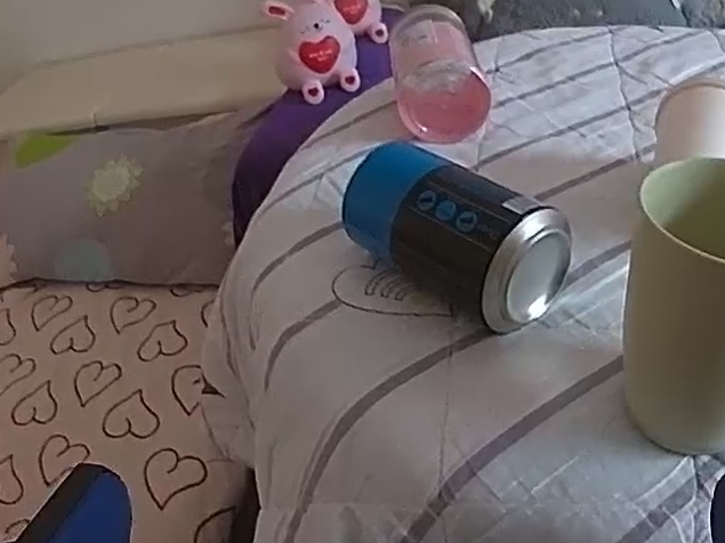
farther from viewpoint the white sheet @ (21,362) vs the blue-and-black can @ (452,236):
white sheet
